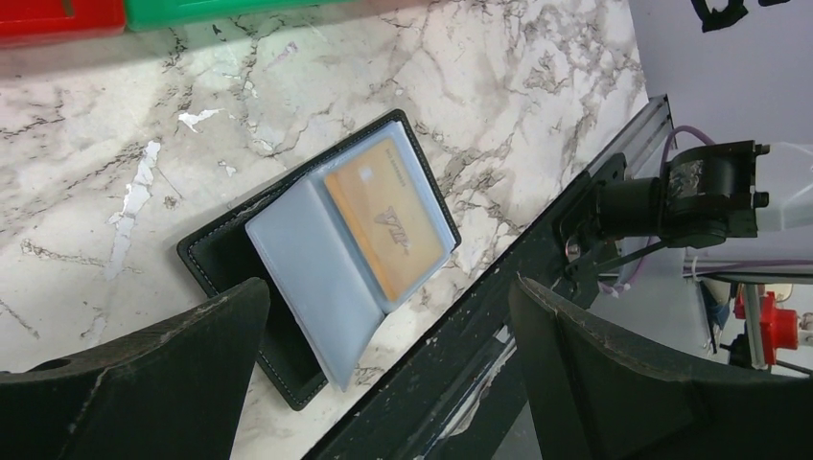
In inches, what are the coordinates of the gold credit card in a camera-aligned frame (x right, y down, z forward) whose origin is the gripper's fingertip point?
(-0.6, -1.8, 3.6)
